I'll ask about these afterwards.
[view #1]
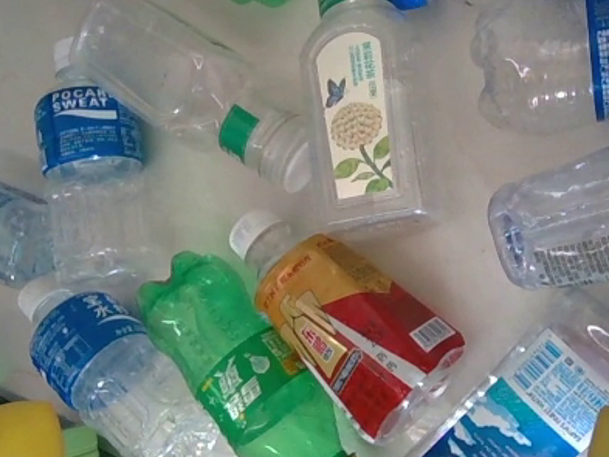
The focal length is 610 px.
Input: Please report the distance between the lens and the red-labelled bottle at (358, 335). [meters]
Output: 0.270 m
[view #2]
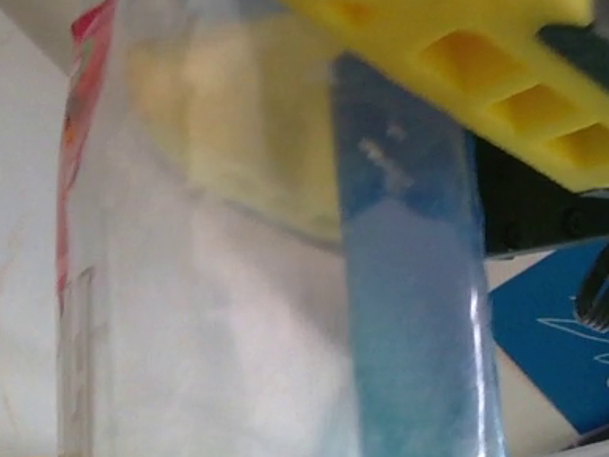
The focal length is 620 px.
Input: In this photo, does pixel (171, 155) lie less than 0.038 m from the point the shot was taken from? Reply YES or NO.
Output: NO
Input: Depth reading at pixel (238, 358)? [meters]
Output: 0.066 m
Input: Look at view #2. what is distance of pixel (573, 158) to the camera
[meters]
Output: 0.085 m
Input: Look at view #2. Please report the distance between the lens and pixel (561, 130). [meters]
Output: 0.080 m
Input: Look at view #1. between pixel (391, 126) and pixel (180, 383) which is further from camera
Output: pixel (180, 383)
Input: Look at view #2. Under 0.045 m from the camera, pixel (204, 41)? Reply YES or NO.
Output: NO
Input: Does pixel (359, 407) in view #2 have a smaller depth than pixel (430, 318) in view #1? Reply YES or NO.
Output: YES
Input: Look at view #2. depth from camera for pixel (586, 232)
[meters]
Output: 0.119 m
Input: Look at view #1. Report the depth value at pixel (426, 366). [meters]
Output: 0.260 m
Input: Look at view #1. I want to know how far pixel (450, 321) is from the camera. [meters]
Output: 0.309 m
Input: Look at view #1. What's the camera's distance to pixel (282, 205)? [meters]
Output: 0.358 m
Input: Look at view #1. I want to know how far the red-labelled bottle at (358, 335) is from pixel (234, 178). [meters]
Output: 0.148 m
